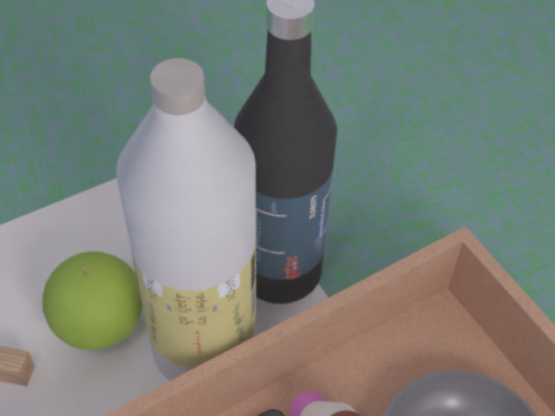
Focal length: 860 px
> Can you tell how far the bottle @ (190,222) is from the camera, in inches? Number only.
20.5
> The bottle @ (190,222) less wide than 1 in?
No
